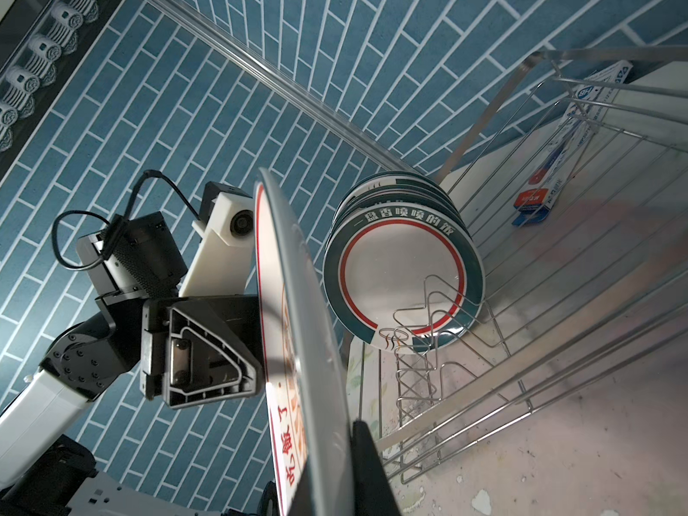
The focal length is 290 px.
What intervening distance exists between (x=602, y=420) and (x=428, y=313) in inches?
7.29

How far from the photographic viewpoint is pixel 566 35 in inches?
14.62

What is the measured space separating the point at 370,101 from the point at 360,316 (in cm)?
47.7

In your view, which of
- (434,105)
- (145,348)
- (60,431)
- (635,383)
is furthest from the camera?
(434,105)

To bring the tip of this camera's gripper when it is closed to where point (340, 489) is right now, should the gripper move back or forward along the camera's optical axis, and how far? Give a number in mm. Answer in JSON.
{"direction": "back", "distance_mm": 32}

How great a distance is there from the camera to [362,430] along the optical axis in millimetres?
83

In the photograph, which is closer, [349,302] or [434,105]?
[349,302]

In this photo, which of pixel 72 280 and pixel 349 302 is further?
pixel 72 280

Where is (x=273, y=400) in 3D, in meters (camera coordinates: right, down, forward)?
(-0.043, 0.081, 0.172)

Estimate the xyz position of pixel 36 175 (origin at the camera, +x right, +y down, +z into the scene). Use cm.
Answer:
(-66.4, -16.7, 62.2)

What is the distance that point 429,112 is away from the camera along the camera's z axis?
596mm

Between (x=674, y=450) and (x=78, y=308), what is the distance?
2.997 feet

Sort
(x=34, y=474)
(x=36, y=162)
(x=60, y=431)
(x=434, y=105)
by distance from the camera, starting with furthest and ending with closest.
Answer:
(x=36, y=162) → (x=434, y=105) → (x=34, y=474) → (x=60, y=431)

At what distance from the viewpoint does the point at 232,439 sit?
2.281 ft

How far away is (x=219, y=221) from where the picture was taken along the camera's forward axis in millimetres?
188

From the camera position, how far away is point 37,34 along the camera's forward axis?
0.63 metres

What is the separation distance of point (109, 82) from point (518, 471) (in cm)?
96.5

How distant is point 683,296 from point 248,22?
2.591ft

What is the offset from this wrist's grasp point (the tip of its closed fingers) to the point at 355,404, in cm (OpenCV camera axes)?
(2.4, 21.1, 46.0)

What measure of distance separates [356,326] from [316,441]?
13.39 inches

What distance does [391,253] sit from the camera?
1.202ft

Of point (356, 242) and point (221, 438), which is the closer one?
point (356, 242)

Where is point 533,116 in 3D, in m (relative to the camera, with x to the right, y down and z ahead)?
(0.310, -0.216, 0.492)

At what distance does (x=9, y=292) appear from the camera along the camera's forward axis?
603 millimetres

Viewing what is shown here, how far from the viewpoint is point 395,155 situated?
0.79 m

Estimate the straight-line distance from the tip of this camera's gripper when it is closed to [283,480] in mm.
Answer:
89

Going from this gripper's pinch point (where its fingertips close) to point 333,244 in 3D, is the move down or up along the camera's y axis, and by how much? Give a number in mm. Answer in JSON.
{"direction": "up", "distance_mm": 70}
